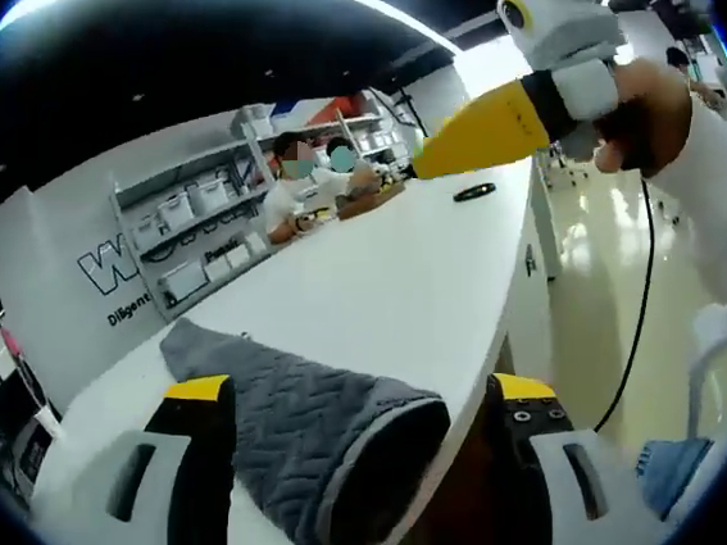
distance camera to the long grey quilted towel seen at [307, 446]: 135 mm
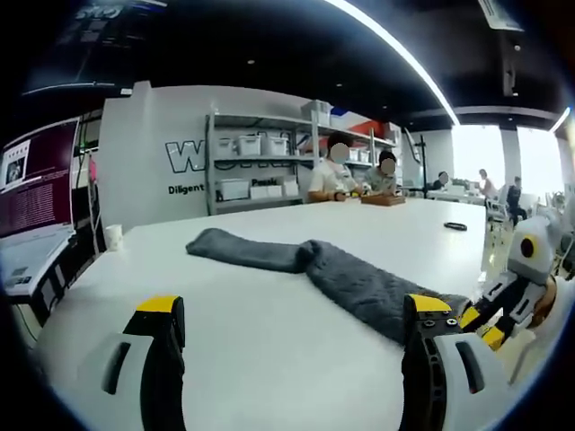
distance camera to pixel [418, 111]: 3618 mm
